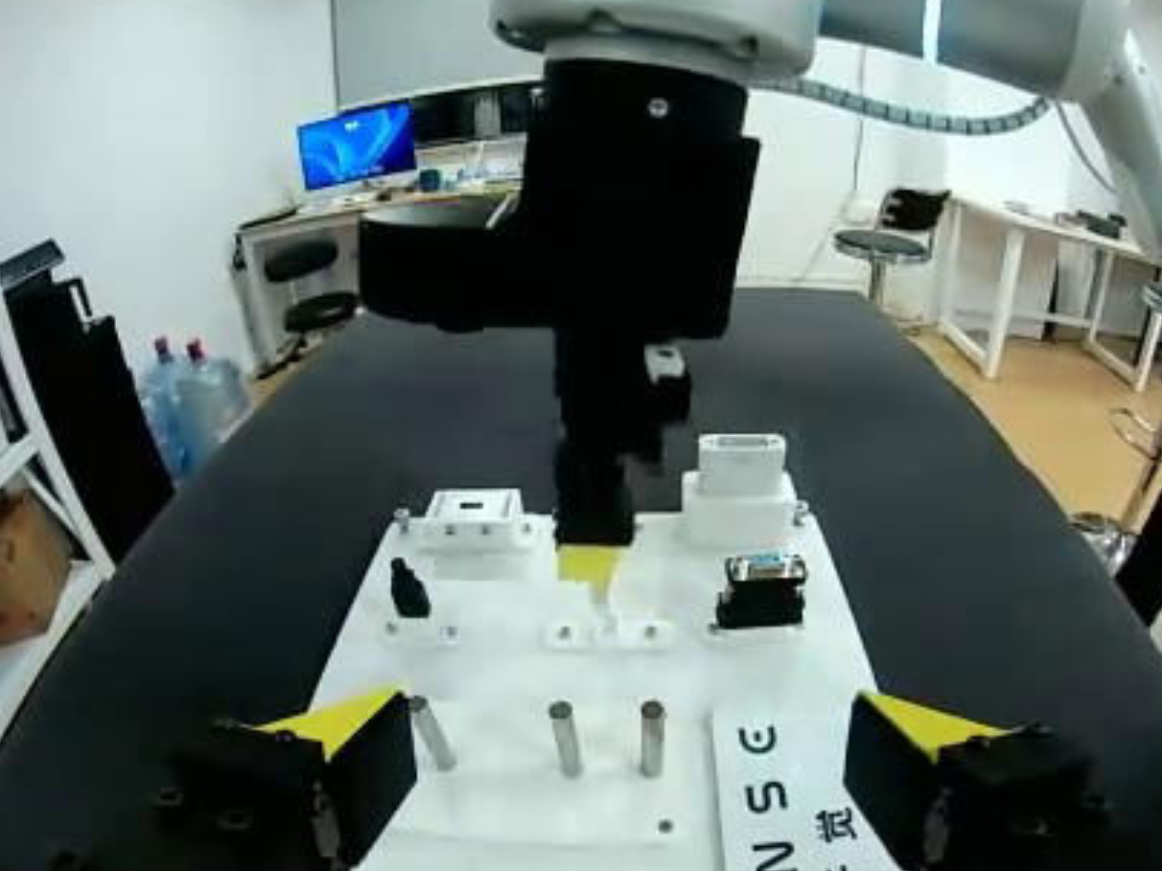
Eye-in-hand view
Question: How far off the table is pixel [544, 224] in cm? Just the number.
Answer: 19.0

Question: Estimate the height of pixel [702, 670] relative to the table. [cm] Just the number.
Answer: 0.0

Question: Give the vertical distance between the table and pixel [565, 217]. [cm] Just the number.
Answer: 19.2

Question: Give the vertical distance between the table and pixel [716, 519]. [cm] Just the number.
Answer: 2.2

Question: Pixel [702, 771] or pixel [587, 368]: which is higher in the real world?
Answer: pixel [587, 368]

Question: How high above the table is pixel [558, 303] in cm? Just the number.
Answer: 16.8

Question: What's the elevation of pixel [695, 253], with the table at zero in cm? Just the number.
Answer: 18.0

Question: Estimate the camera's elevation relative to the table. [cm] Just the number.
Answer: 21.3

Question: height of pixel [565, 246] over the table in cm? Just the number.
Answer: 18.4

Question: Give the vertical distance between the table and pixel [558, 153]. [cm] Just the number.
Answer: 20.9

